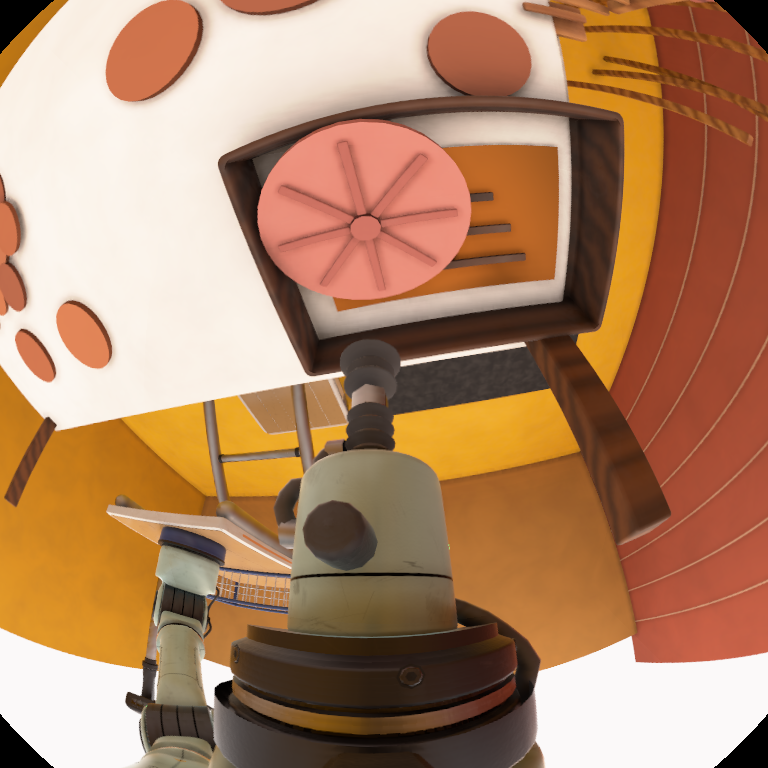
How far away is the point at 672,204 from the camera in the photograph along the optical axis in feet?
2.43

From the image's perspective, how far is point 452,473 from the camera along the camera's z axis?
2.26 metres

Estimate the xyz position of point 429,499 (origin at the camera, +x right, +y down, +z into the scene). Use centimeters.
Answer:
(1.1, 2.7, 6.8)

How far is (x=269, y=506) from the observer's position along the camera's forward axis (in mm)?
2434

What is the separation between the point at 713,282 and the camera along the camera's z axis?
656mm

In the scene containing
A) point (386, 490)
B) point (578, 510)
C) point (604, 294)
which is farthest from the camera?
point (578, 510)

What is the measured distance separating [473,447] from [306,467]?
135.0 centimetres

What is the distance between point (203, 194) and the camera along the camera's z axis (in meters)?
0.27

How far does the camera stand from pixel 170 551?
47.9 cm

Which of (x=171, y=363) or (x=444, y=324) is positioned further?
(x=171, y=363)

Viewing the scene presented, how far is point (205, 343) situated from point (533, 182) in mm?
504

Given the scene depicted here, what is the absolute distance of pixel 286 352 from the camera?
439 mm

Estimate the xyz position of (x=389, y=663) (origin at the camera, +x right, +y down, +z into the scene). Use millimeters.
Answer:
(1, 40, 31)

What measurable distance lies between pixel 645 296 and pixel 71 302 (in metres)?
2.12

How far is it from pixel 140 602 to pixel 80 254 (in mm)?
2594

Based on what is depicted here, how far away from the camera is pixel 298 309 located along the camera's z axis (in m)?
0.36

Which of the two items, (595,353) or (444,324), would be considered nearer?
(444,324)

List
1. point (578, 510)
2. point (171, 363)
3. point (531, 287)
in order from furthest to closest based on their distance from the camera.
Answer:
point (578, 510) → point (171, 363) → point (531, 287)

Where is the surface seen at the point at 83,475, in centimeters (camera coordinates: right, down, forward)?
(-205.9, 62.7, 129.5)

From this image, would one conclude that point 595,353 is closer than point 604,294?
No

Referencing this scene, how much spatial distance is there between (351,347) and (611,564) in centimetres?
248.7

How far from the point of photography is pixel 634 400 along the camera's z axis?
4.577 ft

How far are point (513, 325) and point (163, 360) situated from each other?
1.829 ft
